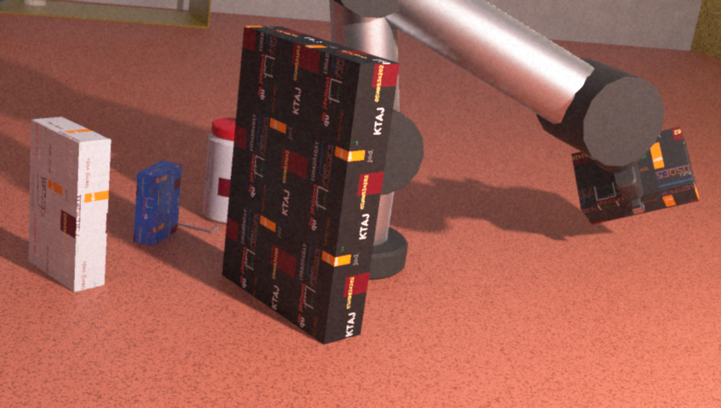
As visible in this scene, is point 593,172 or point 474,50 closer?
point 474,50

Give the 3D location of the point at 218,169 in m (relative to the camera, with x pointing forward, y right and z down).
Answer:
(1.210, -0.189, -0.046)

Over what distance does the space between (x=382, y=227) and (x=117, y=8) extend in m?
2.17

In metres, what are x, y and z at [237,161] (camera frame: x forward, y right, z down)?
(1.021, -0.138, -0.048)

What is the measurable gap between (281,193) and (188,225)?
28.3 centimetres

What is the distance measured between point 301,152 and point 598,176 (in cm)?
50.6

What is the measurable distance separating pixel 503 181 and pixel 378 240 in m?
0.55

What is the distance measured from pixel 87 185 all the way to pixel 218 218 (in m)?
0.29

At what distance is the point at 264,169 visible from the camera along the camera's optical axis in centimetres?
98.3

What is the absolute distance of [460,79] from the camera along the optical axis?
2.59 meters

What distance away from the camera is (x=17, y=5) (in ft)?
9.16

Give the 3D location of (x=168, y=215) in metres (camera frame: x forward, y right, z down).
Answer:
(1.154, -0.243, 0.015)

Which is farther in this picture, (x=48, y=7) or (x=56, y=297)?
(x=48, y=7)

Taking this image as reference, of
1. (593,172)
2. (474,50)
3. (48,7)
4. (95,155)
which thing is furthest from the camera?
(48,7)

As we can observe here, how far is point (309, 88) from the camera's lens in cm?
91.0

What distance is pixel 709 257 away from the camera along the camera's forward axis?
1.37 meters

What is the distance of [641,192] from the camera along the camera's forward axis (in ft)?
3.88

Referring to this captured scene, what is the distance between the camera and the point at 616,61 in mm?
3421

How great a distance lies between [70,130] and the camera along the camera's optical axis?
3.170 feet

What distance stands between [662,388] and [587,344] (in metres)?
0.10

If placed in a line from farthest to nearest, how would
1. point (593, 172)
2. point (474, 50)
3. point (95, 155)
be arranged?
point (593, 172) → point (474, 50) → point (95, 155)

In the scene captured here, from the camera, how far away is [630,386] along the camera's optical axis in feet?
3.09

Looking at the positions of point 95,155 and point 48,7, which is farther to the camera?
point 48,7
